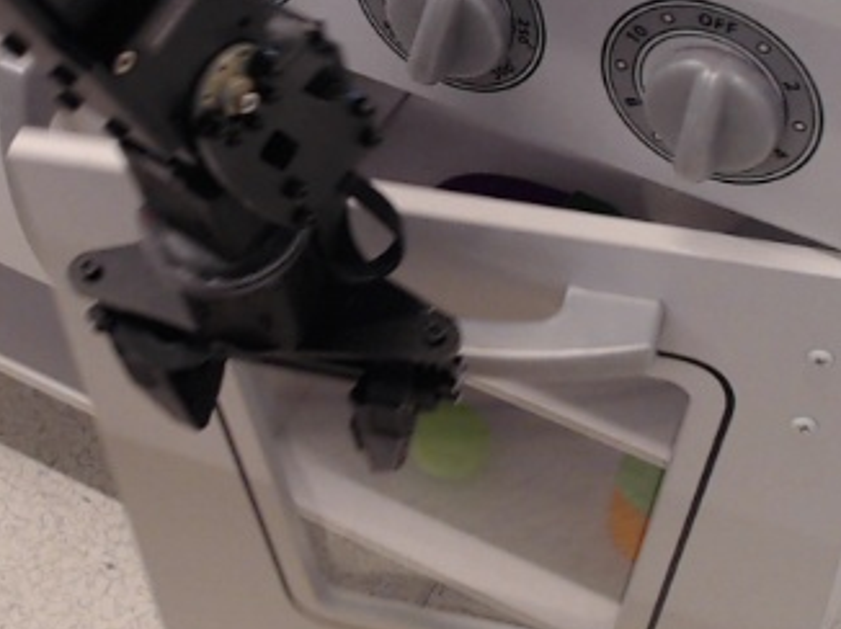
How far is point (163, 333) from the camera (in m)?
0.415
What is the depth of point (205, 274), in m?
0.350
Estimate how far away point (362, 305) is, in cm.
39.3
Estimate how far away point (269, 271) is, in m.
0.349
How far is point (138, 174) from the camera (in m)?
0.340
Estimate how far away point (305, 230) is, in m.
0.354
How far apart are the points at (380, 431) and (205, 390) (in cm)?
6.6
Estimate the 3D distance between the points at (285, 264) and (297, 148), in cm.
3.7
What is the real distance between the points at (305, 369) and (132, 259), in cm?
5.4
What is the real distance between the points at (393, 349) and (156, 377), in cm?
7.4
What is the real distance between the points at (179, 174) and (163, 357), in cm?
10.2
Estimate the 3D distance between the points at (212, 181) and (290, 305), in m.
0.060
